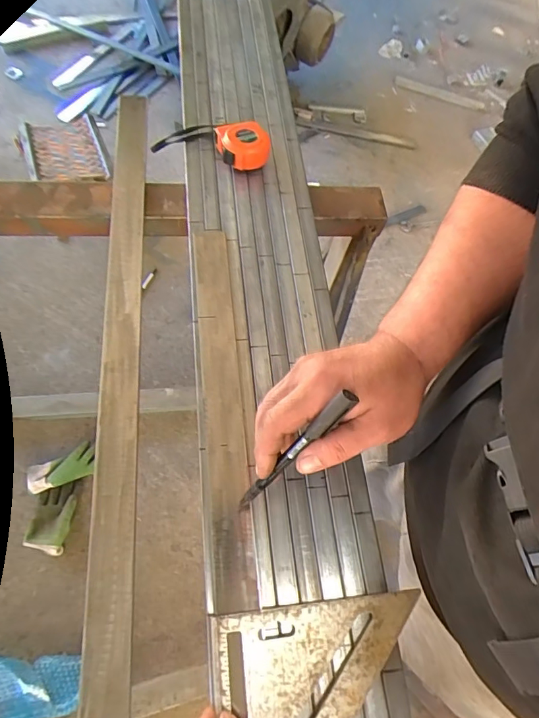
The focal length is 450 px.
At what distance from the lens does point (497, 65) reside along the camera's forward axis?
2.105 m

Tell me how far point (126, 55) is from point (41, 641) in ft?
6.668

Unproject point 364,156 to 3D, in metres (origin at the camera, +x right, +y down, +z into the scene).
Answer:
(0.386, -0.827, 1.826)

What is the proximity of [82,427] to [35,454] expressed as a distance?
13.6 cm

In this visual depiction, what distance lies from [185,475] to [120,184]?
2.824 ft

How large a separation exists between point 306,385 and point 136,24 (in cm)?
225.0

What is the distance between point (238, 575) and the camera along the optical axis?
385 millimetres

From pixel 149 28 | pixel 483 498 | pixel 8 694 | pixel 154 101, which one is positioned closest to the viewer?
pixel 483 498

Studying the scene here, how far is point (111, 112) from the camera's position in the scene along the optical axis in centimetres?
167.8

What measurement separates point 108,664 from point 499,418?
362mm

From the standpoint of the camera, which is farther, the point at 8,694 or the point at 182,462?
the point at 182,462

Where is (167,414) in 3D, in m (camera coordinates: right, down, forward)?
(-0.299, 0.162, 1.314)

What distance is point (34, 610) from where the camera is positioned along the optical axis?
1068mm

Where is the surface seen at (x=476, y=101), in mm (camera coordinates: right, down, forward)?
(923, -1149, 1998)

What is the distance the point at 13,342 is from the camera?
132.3 centimetres

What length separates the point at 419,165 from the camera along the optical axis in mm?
1833

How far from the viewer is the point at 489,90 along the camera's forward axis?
6.590 feet

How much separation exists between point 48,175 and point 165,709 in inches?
56.29

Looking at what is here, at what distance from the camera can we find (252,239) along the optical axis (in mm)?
547

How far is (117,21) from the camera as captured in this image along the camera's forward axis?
1.908 metres

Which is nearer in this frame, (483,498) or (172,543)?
(483,498)

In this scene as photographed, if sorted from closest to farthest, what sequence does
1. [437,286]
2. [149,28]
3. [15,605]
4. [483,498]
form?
[483,498]
[437,286]
[15,605]
[149,28]

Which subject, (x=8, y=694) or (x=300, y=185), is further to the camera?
(x=8, y=694)
